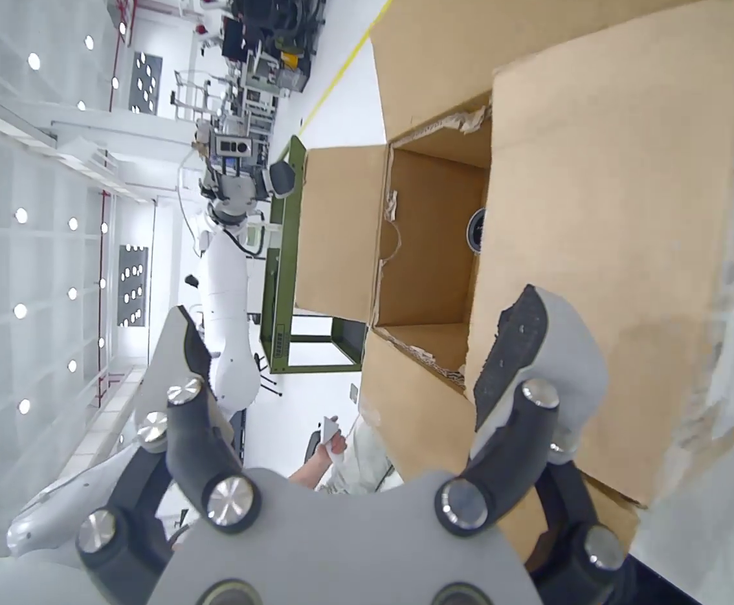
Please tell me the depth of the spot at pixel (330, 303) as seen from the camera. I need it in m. Roughly 0.434m.
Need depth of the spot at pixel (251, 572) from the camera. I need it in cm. Roughly 5.0cm from the viewpoint.
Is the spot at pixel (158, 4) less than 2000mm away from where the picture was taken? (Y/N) N
